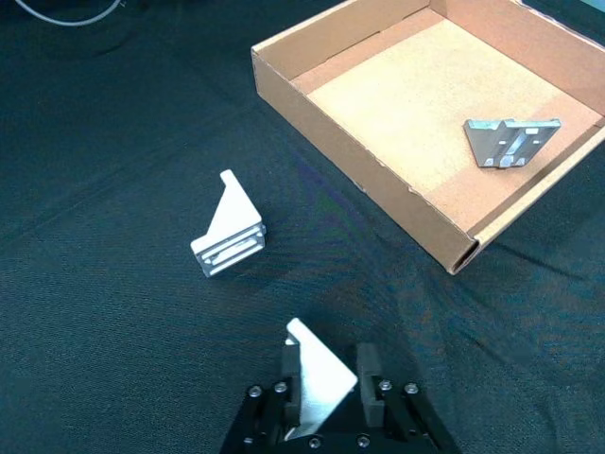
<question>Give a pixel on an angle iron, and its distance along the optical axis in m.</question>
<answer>x=317, y=377, 0.151m</answer>
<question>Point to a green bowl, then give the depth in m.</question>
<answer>not in frame</answer>
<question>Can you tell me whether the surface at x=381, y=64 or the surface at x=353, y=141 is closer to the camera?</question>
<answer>the surface at x=353, y=141</answer>
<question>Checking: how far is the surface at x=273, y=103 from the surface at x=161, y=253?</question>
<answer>roughly 0.139m</answer>
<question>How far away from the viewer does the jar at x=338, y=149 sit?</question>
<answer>not in frame</answer>
